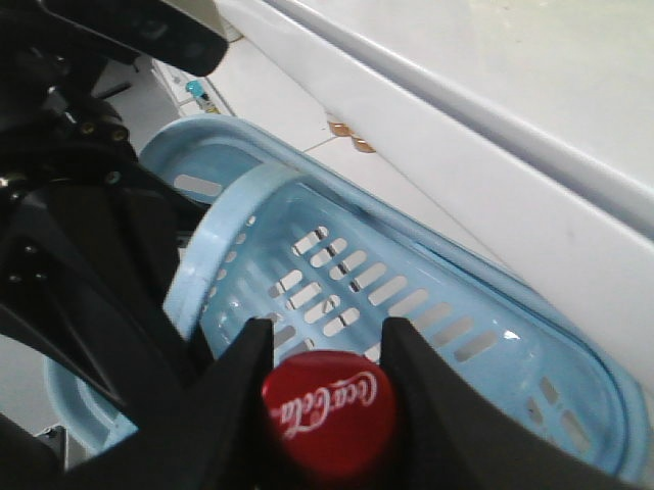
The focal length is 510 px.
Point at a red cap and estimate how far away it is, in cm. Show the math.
Location: (330, 402)
Endpoints: (270, 418), (396, 418)
Size in the image = 396 - 270 = 126 px
True size ≈ 2.4 cm
Distance = focal length · true size / size in the image = 510 · 2.4 / 126 = 9.7 cm
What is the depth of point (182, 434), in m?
0.071
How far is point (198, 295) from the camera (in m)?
0.149
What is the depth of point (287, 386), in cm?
9.6
